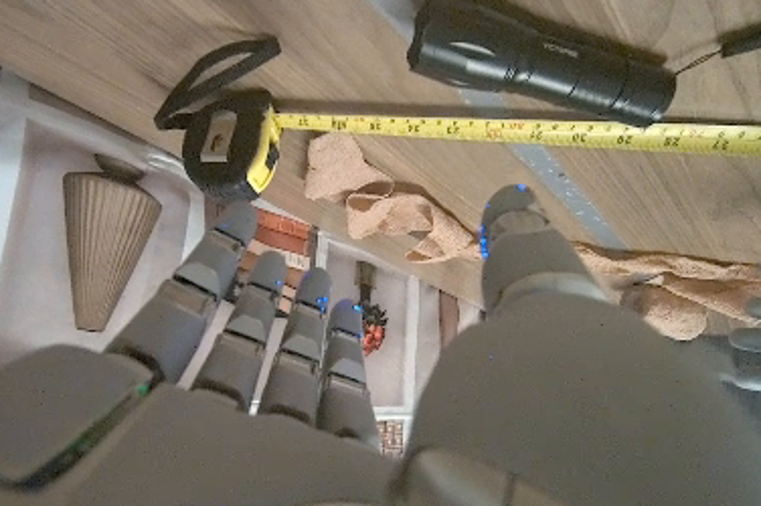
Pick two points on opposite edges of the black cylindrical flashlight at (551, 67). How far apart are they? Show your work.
True size ≈ 12.8 cm
Edges: (415, 29), (668, 101)
Apparent size = √((668 − 415)² + (101 − 29)²) = 263 px
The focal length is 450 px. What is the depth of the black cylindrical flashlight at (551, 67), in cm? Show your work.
Distance = focal length × true size / apparent size = 450 × 12.8 / 263 = 21.9 cm
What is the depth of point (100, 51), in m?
0.291
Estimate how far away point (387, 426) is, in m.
0.620
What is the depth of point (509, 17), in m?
0.207
